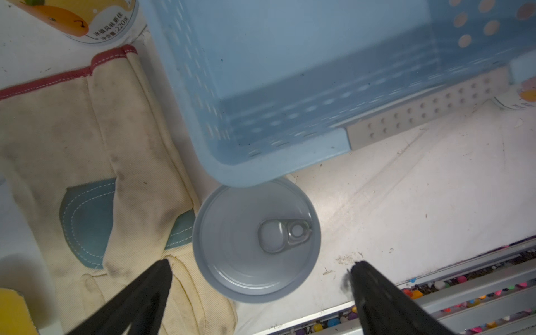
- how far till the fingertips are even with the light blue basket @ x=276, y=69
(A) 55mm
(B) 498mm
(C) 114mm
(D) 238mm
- (C)
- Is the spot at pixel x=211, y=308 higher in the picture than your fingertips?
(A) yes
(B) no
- (B)
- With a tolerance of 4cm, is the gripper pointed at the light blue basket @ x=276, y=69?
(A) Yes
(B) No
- (B)
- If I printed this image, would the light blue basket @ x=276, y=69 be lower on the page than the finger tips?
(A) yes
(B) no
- (B)
